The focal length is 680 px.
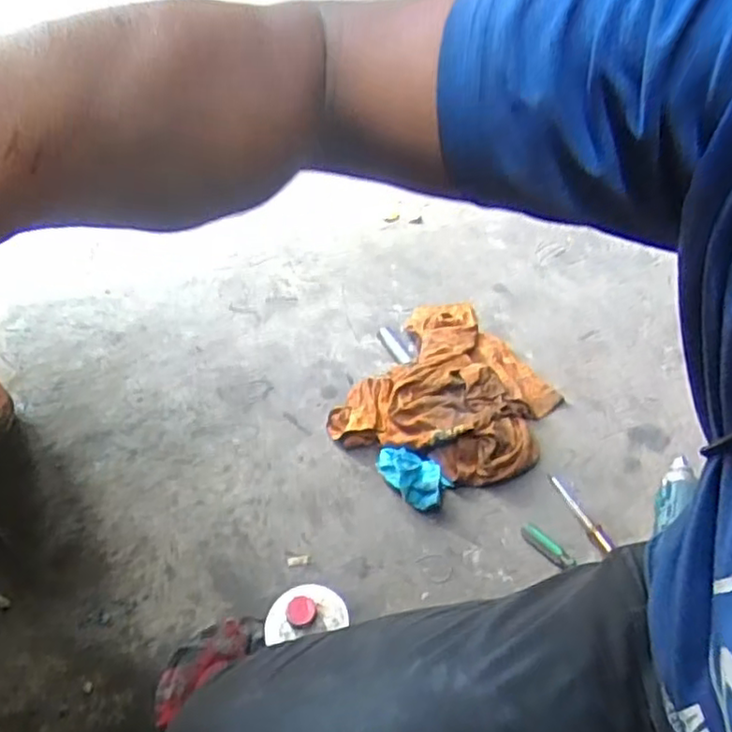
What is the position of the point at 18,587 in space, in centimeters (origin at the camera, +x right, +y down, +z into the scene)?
(-48.1, 30.6, 93.7)

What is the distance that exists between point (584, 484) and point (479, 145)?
767 millimetres

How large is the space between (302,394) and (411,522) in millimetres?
306

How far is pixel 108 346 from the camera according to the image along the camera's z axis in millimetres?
1260

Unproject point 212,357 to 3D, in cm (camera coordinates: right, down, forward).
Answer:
(-28.8, -1.7, 126.5)

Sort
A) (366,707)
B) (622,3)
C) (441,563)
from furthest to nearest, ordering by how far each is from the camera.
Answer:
(441,563), (366,707), (622,3)

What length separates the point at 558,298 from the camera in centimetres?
123.5

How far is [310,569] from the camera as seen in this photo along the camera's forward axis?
2.969ft

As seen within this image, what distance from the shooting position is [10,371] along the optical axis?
121.0 cm

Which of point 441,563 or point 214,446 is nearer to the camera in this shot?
point 441,563

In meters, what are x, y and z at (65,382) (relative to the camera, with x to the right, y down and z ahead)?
(-0.529, 0.029, 1.191)

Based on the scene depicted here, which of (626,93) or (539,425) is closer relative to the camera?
(626,93)

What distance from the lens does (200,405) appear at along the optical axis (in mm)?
1132

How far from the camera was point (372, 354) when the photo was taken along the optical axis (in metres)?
1.169

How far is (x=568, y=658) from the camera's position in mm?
438

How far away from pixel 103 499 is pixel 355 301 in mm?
558

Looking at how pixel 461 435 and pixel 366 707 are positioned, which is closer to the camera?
pixel 366 707

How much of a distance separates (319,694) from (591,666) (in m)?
0.175

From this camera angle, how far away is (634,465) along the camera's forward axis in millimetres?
968

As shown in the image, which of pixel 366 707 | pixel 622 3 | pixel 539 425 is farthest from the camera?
pixel 539 425

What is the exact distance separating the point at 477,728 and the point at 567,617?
0.317 ft

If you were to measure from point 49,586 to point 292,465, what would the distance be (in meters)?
0.371

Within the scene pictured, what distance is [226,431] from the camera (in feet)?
3.569
